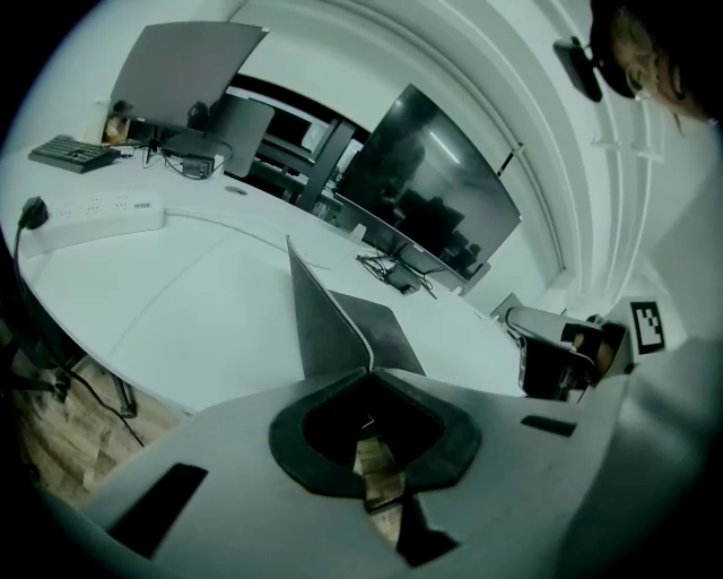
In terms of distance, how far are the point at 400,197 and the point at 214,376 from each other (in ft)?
1.647

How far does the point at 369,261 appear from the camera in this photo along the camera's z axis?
48.9cm

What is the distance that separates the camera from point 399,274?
40.8cm

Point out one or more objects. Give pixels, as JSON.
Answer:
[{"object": "keyboard", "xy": [69, 154]}, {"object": "mat", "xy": [321, 323]}]

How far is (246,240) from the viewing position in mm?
247

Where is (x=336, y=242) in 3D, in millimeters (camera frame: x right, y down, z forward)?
(-78, -126, 464)

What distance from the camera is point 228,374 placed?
0.350 ft

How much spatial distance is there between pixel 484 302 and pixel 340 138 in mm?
1658

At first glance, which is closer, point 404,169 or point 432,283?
point 404,169

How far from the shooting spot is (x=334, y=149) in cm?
65.1

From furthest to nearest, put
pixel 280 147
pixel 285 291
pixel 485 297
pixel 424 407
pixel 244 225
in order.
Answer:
pixel 485 297 → pixel 280 147 → pixel 244 225 → pixel 285 291 → pixel 424 407

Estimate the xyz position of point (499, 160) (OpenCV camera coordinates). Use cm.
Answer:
(80.6, -75.9, 70.8)

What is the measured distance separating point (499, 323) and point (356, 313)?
135.3 centimetres

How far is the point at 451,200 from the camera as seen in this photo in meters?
0.442

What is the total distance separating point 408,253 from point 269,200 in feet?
1.753

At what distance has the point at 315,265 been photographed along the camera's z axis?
0.311m

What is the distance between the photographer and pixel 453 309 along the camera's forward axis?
2.061ft

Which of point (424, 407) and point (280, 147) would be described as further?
point (280, 147)
